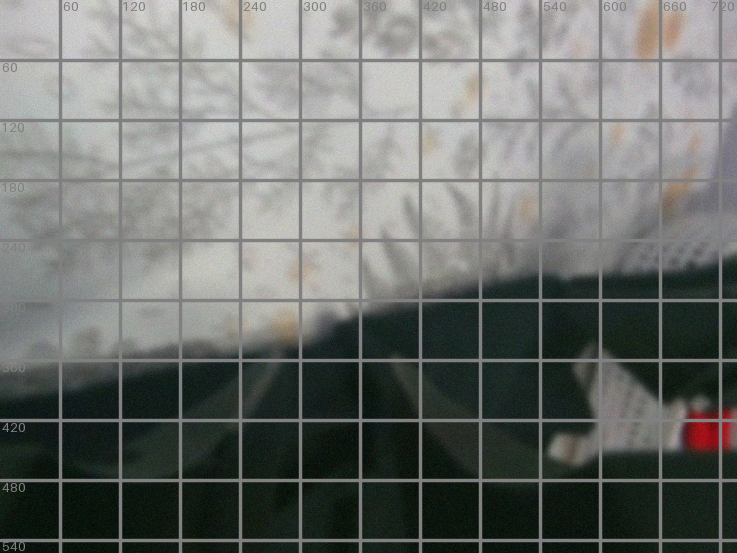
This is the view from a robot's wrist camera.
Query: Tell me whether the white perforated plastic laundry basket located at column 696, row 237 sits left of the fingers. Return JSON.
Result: {"estimate": false}
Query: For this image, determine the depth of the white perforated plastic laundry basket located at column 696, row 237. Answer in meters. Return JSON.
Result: {"estimate_m": 0.414}
